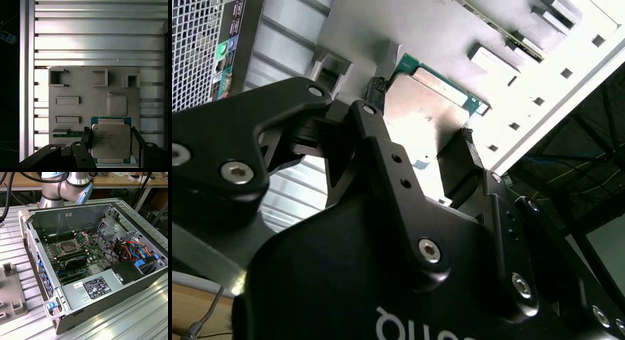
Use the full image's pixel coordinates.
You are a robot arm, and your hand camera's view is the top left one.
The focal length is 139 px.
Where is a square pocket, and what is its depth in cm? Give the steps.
Position in the image: (117, 105)
Edge pixels: (106, 104), (127, 104)
Size in pixels = 127 - 106 = 21 px
Real size ≈ 2.8 cm
Depth = focal length * real size / size in pixels = 139 * 2.8 / 21 = 18.5 cm
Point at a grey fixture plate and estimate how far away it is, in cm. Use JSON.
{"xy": [86, 91], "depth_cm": 33.0}
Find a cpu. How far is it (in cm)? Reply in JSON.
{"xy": [110, 143], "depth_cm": 14.9}
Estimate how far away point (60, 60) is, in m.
0.338
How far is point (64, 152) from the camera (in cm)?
10.5
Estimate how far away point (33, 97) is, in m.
0.337
